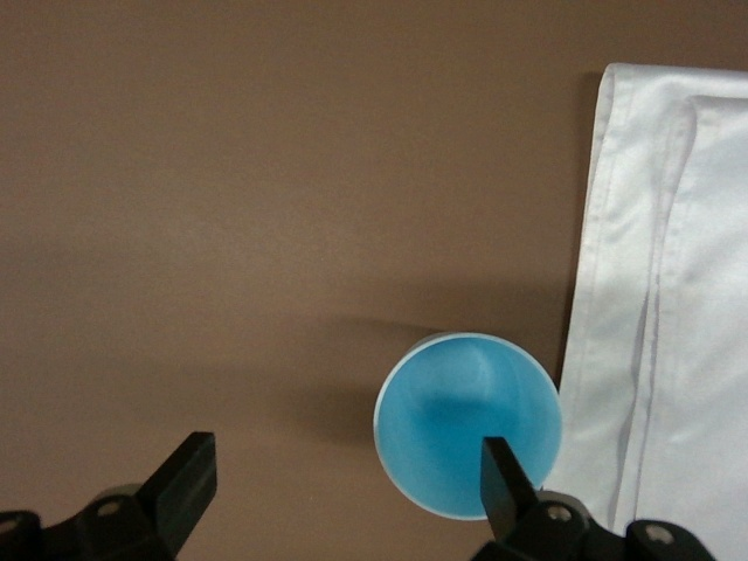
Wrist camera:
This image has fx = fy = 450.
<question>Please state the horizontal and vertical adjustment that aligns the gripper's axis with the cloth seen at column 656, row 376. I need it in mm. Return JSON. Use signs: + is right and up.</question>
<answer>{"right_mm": 169, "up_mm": 2}</answer>
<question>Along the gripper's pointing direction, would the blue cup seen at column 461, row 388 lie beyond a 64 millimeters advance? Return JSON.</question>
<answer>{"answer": true}</answer>
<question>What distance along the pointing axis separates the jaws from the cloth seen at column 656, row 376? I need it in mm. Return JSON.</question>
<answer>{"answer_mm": 92}</answer>
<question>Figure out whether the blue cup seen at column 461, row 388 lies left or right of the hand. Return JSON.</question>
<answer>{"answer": "right"}</answer>
